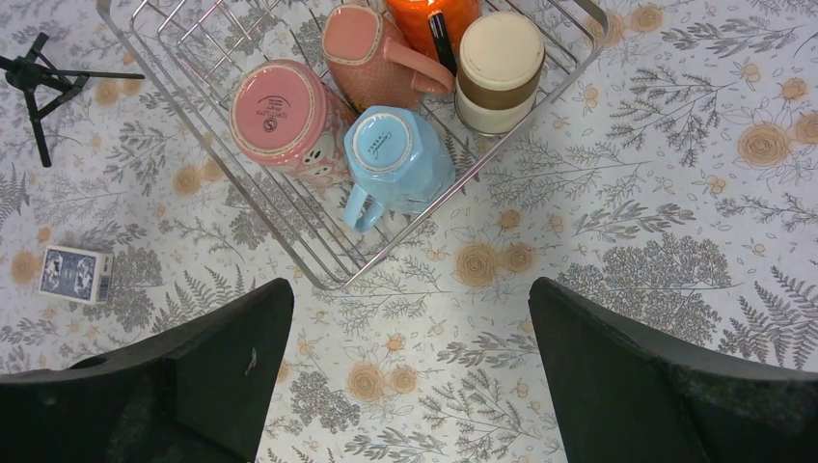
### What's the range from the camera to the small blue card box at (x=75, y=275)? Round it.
52 cm

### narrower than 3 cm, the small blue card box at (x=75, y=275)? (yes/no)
no

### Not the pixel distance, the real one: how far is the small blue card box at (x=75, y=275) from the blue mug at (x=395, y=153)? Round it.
47 cm

